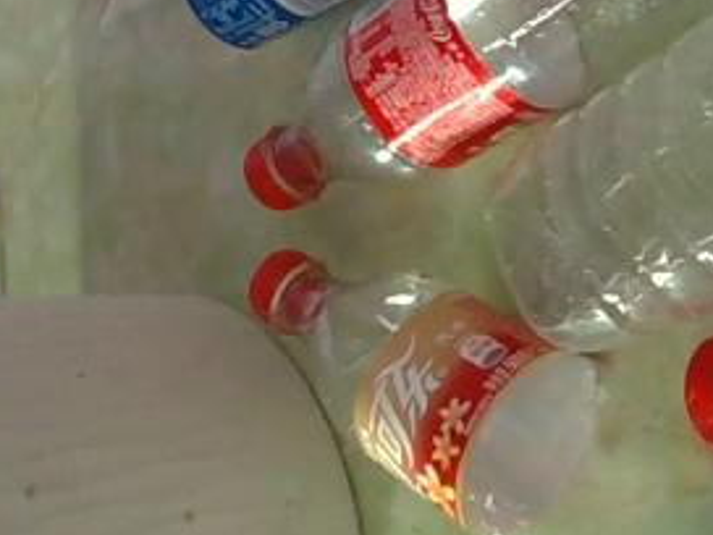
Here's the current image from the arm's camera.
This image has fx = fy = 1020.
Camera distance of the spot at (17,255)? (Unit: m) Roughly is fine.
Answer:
Looks like 0.63 m.
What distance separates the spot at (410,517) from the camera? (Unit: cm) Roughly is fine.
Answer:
The depth is 40 cm.
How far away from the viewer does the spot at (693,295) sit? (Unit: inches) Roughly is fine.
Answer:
It's about 10 in away.
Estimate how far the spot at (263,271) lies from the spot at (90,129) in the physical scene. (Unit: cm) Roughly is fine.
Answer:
My estimate is 22 cm.
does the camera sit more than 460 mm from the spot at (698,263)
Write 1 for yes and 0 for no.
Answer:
0
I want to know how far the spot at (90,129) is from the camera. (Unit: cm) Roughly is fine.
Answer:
About 56 cm from the camera.
